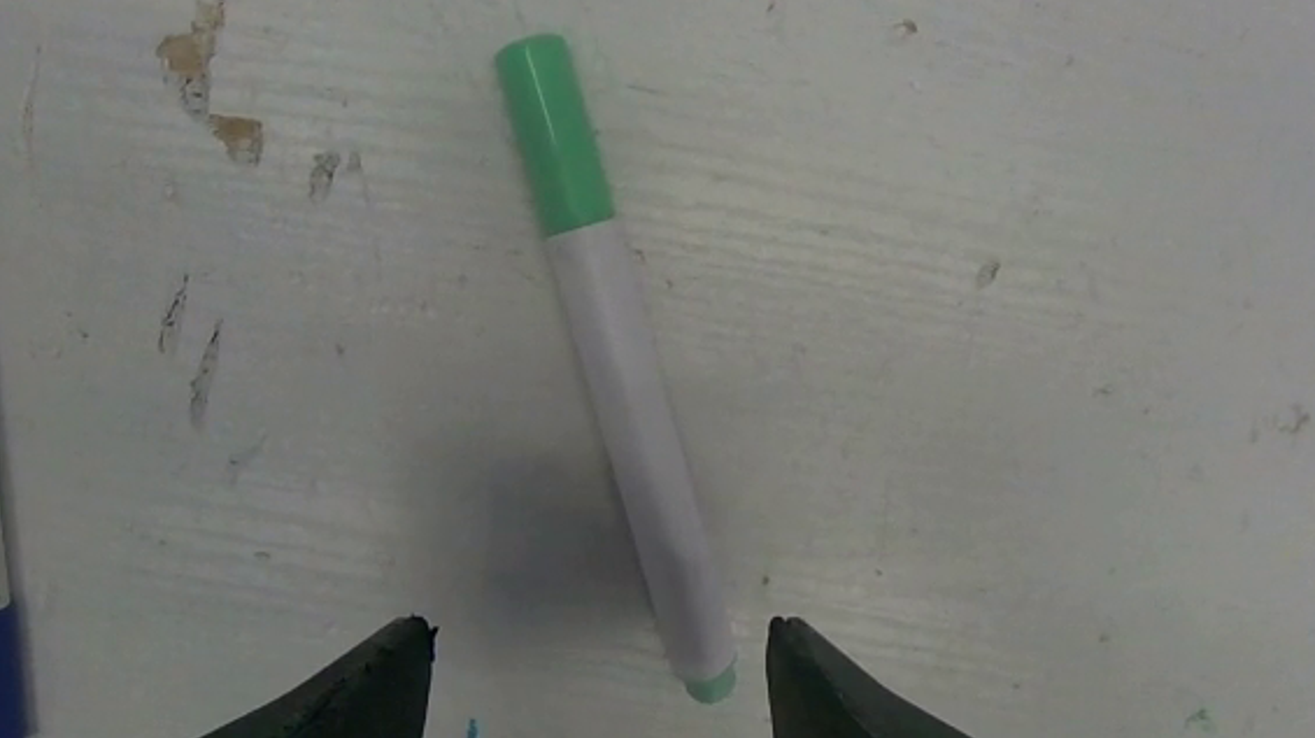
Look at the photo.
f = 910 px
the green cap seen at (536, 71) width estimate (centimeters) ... 1.2
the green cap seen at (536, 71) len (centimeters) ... 3.1
